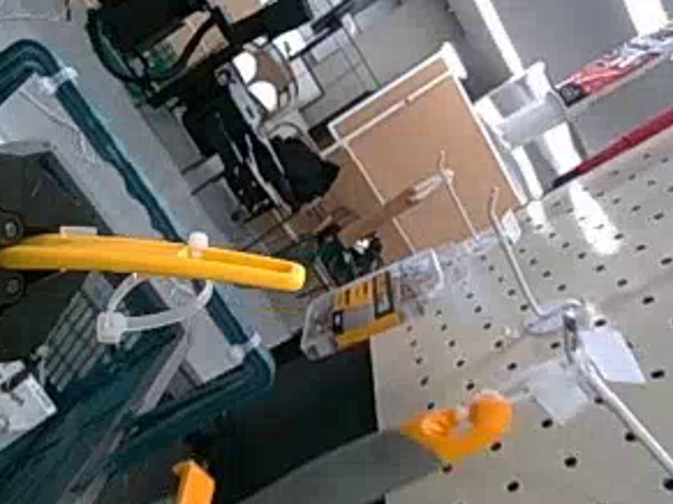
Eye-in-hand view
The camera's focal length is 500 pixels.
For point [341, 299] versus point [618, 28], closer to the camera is point [341, 299].
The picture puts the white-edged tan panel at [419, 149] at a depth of 3.40 m.
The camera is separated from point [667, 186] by 0.42 m.
